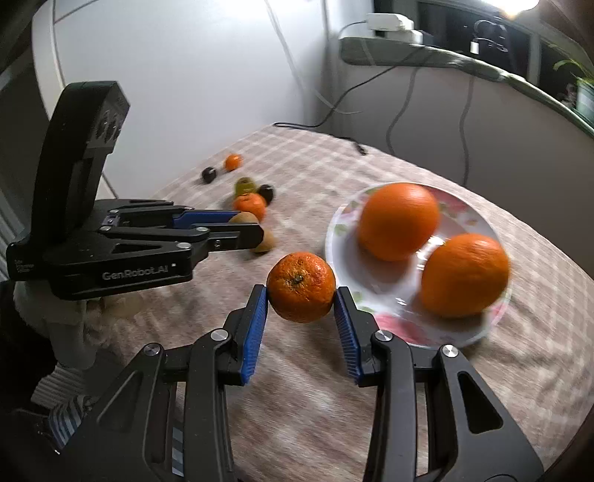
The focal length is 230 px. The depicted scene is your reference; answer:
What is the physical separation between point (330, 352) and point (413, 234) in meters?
0.107

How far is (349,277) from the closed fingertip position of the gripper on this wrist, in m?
0.056

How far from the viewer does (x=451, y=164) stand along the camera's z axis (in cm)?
47.3

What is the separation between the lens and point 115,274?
0.249ft

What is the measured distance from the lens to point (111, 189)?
28.9 cm

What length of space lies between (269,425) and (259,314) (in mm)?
100

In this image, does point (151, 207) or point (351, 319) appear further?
point (151, 207)

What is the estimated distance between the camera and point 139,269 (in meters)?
0.084

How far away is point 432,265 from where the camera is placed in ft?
0.447

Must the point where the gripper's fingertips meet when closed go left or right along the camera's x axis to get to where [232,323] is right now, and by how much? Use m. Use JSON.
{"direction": "left", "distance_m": 0.028}

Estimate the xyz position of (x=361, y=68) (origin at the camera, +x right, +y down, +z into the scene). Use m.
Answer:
(0.165, -0.433, 0.465)

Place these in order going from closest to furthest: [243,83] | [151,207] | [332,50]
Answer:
[151,207] → [243,83] → [332,50]

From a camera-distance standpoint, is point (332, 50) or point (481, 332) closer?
point (481, 332)

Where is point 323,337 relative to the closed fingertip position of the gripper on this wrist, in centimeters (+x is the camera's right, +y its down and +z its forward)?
(1.8, 4.2, 3.2)

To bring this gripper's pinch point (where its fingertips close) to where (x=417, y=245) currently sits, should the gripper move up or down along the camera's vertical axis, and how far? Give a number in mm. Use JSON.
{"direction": "up", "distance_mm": 28}

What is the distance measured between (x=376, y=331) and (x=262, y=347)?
0.112m

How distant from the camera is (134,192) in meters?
0.327

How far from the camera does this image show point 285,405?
0.127 meters

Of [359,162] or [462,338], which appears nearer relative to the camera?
[462,338]

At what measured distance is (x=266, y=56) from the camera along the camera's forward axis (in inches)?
15.13

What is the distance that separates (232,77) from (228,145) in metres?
0.146

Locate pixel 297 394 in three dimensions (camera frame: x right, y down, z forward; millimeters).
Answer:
(-1, 113, 132)

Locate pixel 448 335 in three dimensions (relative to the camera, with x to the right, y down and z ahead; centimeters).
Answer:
(10.4, 7.1, 12.3)

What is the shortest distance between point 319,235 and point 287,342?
0.376ft

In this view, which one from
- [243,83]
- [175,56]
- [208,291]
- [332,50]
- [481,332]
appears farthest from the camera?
[332,50]

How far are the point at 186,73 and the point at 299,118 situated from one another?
33.5 cm

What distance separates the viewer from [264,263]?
21.5 cm
